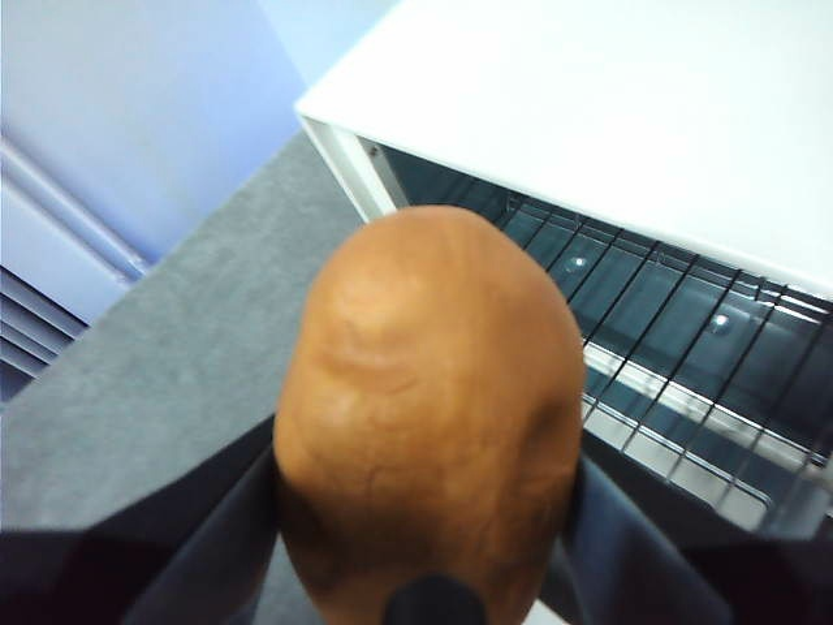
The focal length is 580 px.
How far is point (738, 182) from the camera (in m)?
0.195
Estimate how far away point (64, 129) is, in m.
1.030
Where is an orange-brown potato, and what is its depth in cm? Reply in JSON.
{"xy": [430, 419], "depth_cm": 8.3}
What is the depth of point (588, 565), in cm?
10.7
